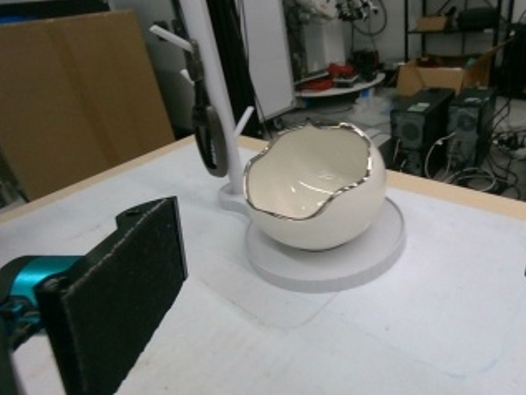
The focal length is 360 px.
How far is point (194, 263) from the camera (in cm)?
37.4
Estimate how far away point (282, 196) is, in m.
0.374
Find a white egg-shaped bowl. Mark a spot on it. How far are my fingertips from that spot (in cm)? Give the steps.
Where the fingertips would meet: pixel (345, 216), depth ≈ 11.2 cm
White egg-shaped bowl: pixel (316, 175), depth ≈ 39.3 cm
Forward = object depth − fingertip depth = 39.3 − 11.2 = 28.1 cm
Right of the fingertips ≈ -0.9 cm
Down from the fingertips ≈ -2.8 cm
Total distance = √(forward² + right² + down²) = √(28.1² + (-0.9)² + (-2.8)²) = 28.3 cm
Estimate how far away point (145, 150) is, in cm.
200.8
